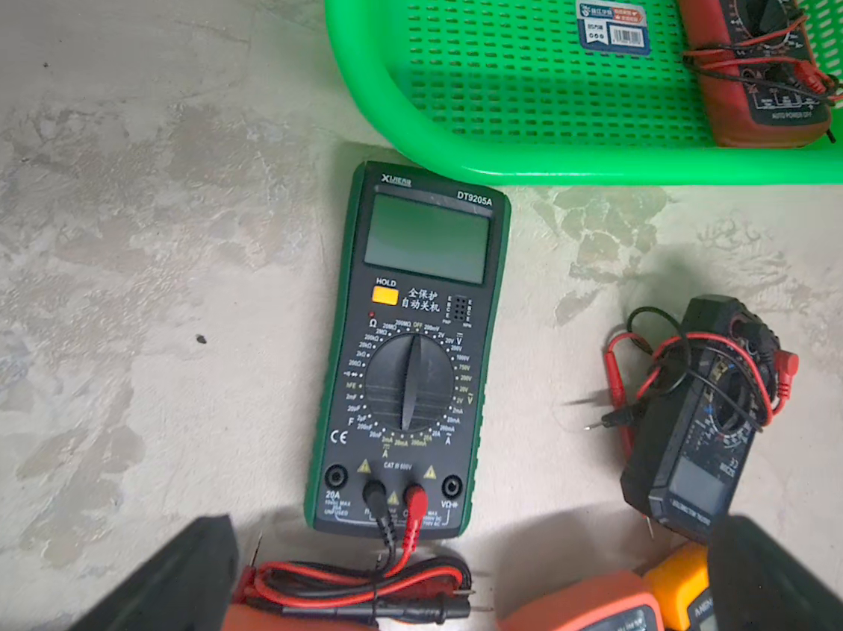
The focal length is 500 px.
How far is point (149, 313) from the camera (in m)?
0.235
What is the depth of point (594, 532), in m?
0.280
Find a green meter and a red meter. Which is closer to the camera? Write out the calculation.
Green meter: pixel (410, 350), depth ≈ 24.4 cm
Red meter: pixel (742, 7), depth ≈ 32.6 cm
Comparison: 24.4 < 32.6
Closer: green meter
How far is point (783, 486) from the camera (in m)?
0.319
